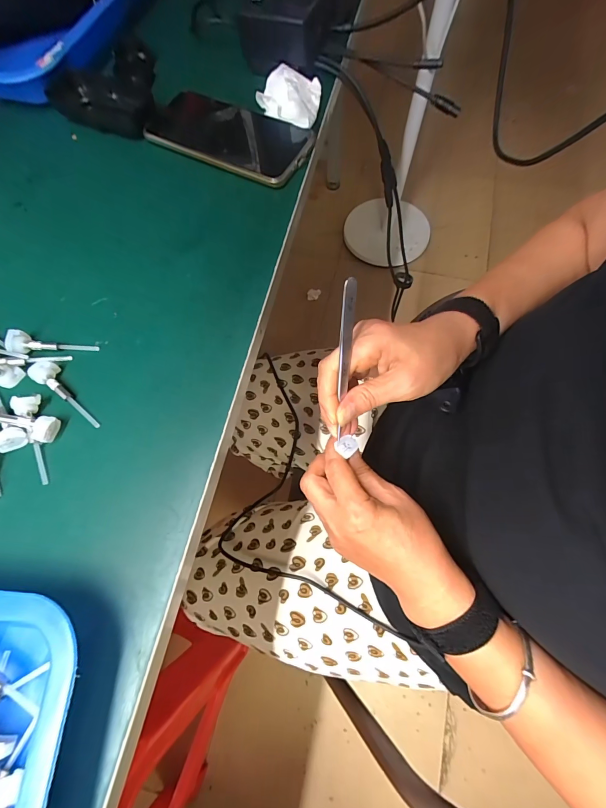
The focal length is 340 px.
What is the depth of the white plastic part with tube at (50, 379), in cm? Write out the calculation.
Edge pixels: (27, 369), (100, 424)
Physical span across the view ≈ 6.8 cm
Apparent span = sqrt((100 - 27)^2 + (424 - 369)^2) = 91 px
Depth = focal length * physical span / apparent span = 340 * 6.8 / 91 = 25.4 cm
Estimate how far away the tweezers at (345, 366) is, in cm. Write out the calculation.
Edge pixels: (347, 278), (347, 453)
Physical span across the view ≈ 12.7 cm
Apparent span = 453 - 278 = 175 px
Depth = focal length * physical span / apparent span = 340 * 12.7 / 175 = 24.7 cm
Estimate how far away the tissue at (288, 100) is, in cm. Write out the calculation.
Edge pixels: (255, 93), (316, 117)
Physical span across the view ≈ 6.5 cm
Apparent span = sqrt((316 - 255)^2 + (117 - 93)^2) = 66 px
Depth = focal length * physical span / apparent span = 340 * 6.5 / 66 = 33.5 cm
